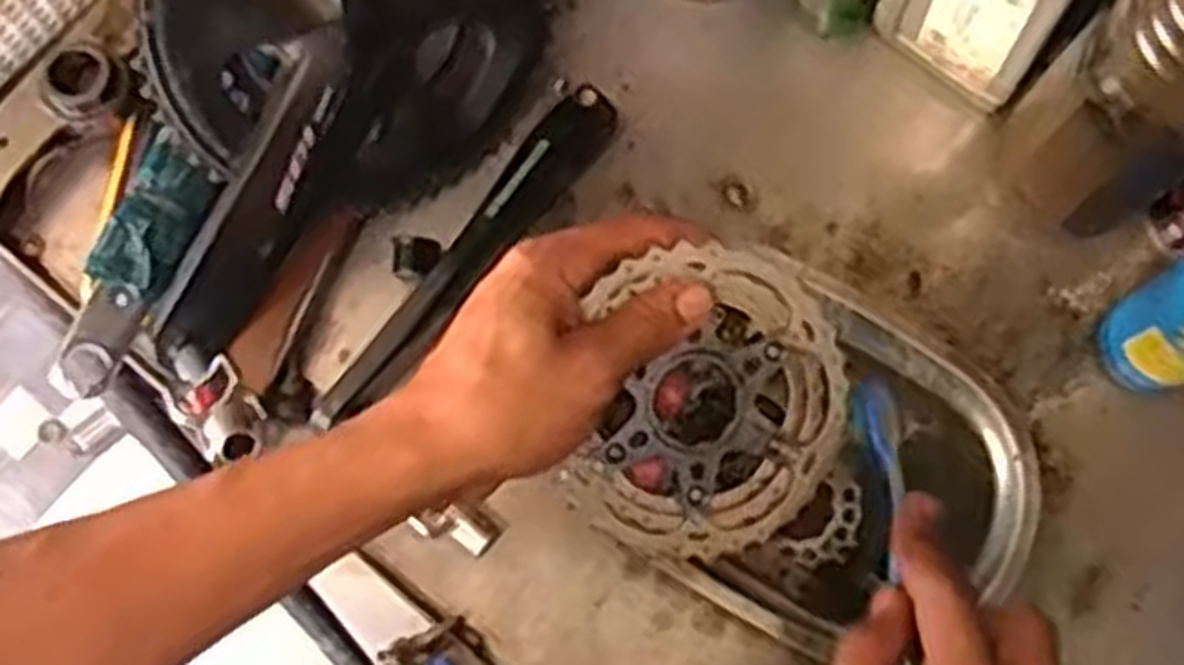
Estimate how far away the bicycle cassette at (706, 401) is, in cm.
49.9
